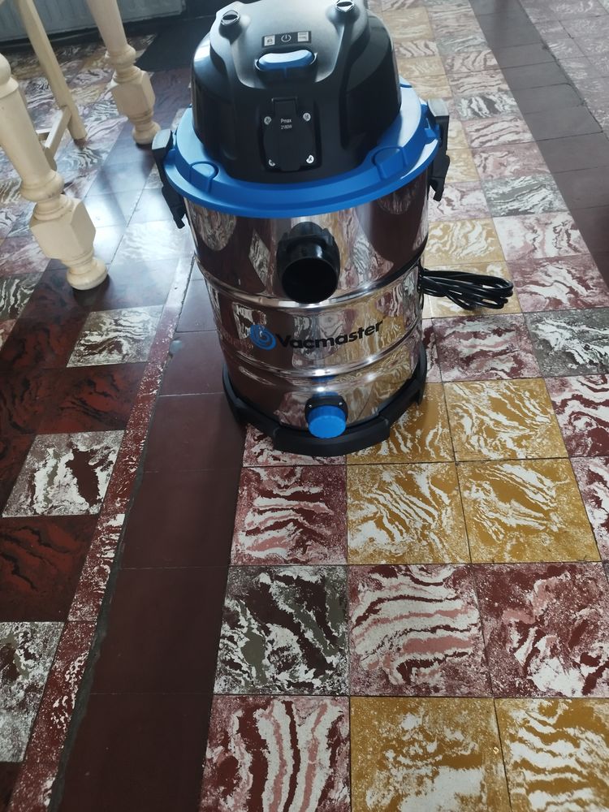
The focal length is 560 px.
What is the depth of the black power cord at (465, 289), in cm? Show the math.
Endpoints: (418, 282), (511, 297)
Actual size ≈ 18.3 cm
Size in pixels = √((511 − 418)² + (297 − 282)²) = 94 px
Depth = focal length × actual size ÷ size in pixels = 560 × 18.3 ÷ 94 = 109.0 cm
